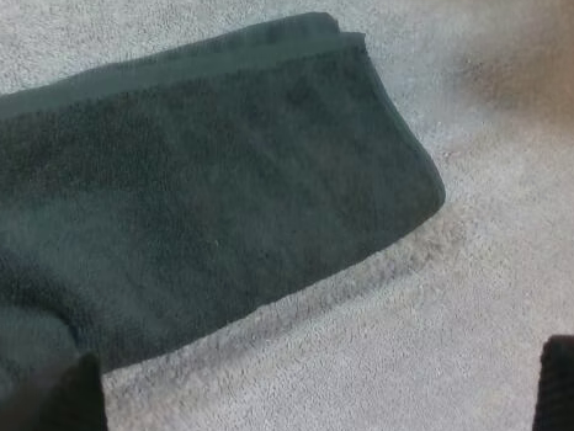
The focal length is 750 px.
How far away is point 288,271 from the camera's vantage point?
399 mm

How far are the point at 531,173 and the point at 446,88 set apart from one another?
0.279 feet

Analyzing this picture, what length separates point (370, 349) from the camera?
0.415 metres

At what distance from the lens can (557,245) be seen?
510 mm

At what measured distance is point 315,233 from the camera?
41.3 centimetres

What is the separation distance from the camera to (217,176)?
393 mm

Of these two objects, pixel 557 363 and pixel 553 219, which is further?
pixel 553 219

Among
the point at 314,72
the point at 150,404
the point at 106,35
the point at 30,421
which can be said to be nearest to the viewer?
the point at 30,421

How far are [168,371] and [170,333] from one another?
18 millimetres

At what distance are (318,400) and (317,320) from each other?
4.1cm

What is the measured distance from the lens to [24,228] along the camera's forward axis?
0.339m

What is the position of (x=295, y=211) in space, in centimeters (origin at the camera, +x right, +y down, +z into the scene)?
(0.4, -0.2, 41.0)

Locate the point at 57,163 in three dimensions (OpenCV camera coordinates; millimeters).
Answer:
(-108, -25, 355)

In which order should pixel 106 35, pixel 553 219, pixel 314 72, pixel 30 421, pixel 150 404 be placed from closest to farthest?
pixel 30 421, pixel 150 404, pixel 106 35, pixel 314 72, pixel 553 219

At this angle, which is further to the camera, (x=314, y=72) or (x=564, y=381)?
(x=314, y=72)

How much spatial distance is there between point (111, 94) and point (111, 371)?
0.136m

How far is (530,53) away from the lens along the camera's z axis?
1.792ft

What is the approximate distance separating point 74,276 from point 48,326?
0.026 m

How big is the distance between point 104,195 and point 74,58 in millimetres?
71

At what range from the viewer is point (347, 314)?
0.413m

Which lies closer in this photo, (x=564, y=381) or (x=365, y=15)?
(x=564, y=381)

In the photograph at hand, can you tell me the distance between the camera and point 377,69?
0.470 metres

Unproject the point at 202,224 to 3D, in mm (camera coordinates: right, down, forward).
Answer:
(-43, 5, 382)
